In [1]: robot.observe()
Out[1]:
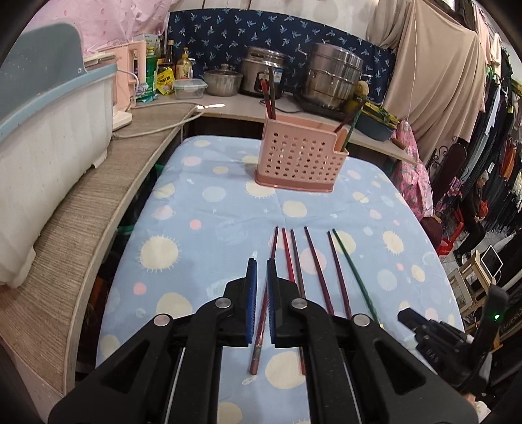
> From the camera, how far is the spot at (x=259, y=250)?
308 millimeters
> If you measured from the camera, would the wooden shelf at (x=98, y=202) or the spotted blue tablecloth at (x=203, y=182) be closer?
the wooden shelf
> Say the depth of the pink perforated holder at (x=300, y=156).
381 millimeters
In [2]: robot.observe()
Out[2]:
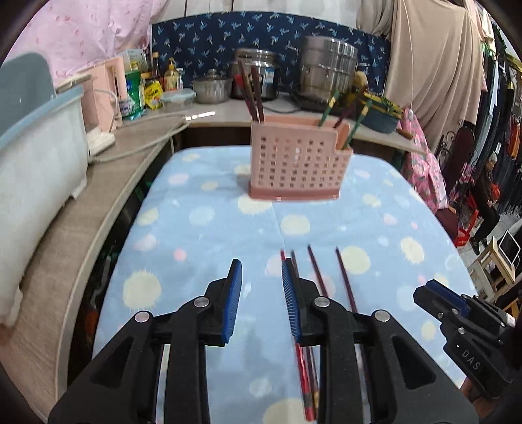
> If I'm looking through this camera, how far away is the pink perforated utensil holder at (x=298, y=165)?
329 millimeters
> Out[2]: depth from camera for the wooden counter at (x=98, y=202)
243 millimeters
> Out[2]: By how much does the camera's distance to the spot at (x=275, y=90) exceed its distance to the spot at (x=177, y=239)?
562 millimeters
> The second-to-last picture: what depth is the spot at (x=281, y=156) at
385 millimeters
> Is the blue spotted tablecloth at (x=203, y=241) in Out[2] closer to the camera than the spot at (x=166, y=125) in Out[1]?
yes
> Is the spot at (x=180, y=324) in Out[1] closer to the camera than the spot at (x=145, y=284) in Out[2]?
yes
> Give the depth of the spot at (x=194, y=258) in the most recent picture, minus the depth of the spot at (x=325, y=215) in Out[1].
-121 millimeters
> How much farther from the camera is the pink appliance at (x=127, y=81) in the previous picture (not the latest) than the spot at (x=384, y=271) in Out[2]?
168 millimeters
